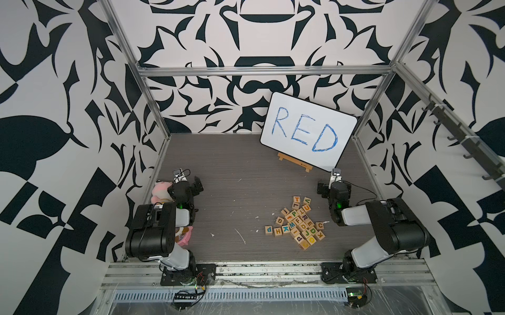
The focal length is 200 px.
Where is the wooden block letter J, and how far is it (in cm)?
(307, 233), 83.2 cm
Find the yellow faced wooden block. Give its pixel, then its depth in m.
(304, 245), 0.803 m
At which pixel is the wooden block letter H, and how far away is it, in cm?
(277, 231), 83.5 cm
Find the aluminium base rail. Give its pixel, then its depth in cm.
(225, 274), 76.8 cm
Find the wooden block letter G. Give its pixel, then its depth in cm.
(279, 221), 85.9 cm
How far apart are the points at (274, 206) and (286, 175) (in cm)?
19.0
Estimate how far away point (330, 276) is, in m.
0.75
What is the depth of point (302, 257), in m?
0.80
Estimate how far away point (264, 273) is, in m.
0.77
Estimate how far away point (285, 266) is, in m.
0.79
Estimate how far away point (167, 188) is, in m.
0.85
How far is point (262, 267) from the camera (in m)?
0.78
